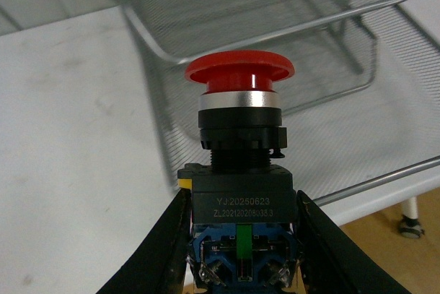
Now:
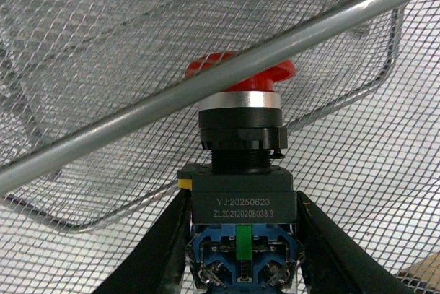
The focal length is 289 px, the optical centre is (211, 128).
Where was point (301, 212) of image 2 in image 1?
on the gripper
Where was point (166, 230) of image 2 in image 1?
on the gripper
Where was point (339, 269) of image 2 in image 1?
on the gripper
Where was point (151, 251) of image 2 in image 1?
on the gripper
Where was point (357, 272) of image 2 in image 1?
on the gripper
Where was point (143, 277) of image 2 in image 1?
on the gripper
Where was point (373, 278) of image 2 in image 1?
on the gripper
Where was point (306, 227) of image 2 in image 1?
on the gripper
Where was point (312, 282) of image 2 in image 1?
on the gripper
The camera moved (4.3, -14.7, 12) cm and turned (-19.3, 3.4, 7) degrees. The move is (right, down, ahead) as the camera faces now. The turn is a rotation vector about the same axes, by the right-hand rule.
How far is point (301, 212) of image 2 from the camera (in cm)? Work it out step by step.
In image 1: it moves with the camera, so can't triangulate
Depth ≈ 8.8 cm
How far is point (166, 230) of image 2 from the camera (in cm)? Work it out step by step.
In image 1: it moves with the camera, so can't triangulate
Depth ≈ 7.6 cm
